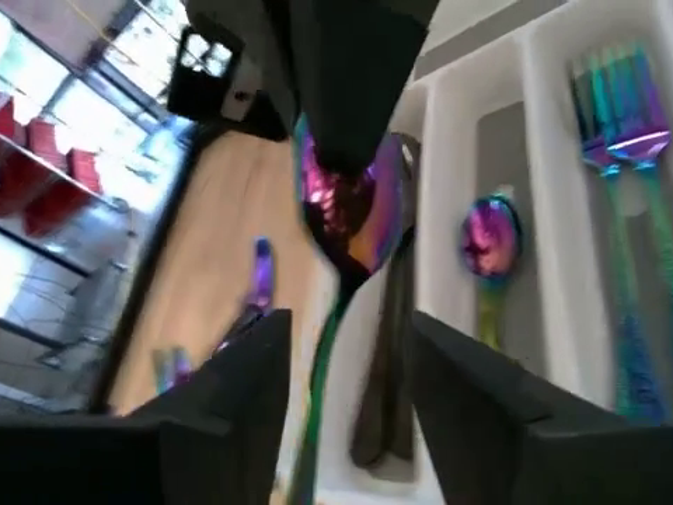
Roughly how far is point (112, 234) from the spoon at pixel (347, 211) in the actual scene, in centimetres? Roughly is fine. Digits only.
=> 348
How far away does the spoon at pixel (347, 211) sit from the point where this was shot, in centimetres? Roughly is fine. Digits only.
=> 10
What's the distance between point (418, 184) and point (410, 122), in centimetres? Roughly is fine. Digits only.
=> 7
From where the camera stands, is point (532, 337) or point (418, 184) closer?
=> point (532, 337)
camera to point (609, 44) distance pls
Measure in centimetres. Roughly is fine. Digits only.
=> 26
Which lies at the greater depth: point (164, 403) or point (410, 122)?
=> point (410, 122)
